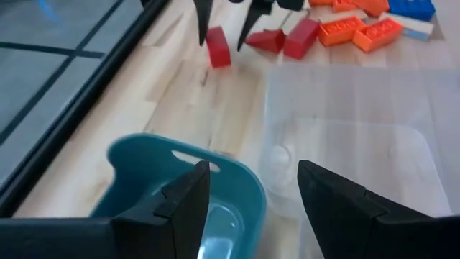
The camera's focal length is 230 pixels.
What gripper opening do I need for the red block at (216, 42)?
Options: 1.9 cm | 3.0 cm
3.0 cm

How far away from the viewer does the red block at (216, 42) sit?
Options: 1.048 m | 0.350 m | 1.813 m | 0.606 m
0.350 m

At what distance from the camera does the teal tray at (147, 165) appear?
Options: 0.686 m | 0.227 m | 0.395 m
0.227 m

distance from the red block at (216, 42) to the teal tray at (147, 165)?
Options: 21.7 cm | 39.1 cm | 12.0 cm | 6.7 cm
21.7 cm

